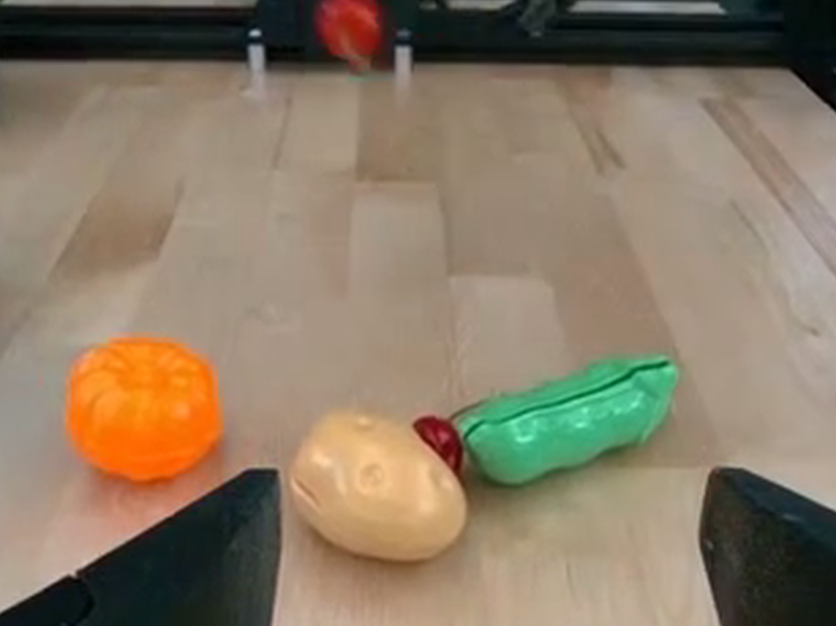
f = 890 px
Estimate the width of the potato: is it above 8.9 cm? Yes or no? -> No
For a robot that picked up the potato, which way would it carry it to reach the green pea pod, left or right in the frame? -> Right
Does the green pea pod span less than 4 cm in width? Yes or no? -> Yes
